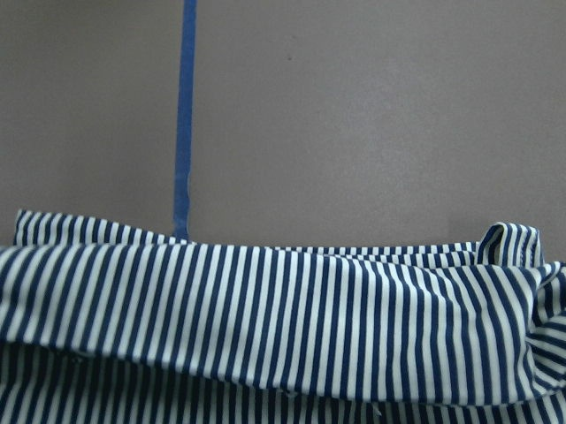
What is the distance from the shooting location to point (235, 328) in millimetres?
190

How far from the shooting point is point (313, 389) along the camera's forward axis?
0.605 feet

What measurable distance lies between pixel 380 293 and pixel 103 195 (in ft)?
0.57

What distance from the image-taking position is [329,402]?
0.646ft

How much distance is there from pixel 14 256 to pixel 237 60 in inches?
7.46

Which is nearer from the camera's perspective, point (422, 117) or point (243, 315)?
point (243, 315)

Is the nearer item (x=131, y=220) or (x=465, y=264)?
(x=465, y=264)

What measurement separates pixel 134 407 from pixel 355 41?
27.3cm

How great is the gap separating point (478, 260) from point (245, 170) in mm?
144

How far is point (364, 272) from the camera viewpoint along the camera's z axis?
0.679 feet

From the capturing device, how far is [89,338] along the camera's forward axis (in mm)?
185

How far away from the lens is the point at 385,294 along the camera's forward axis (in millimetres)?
201

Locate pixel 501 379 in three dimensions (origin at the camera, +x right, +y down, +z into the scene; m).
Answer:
(0.094, 0.073, 0.177)

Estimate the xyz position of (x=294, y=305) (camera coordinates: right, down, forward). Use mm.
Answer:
(5, 46, 200)

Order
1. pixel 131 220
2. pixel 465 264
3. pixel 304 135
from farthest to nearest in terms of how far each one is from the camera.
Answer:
pixel 304 135
pixel 131 220
pixel 465 264

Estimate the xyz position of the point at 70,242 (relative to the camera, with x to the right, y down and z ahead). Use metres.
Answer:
(-0.118, 0.018, 0.225)

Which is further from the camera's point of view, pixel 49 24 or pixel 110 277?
pixel 49 24

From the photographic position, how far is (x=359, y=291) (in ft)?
0.67

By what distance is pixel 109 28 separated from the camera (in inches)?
12.14

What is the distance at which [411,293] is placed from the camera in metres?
0.20

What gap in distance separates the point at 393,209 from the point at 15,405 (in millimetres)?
225

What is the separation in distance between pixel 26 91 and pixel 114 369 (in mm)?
206

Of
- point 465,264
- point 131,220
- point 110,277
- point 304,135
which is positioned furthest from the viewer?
point 304,135
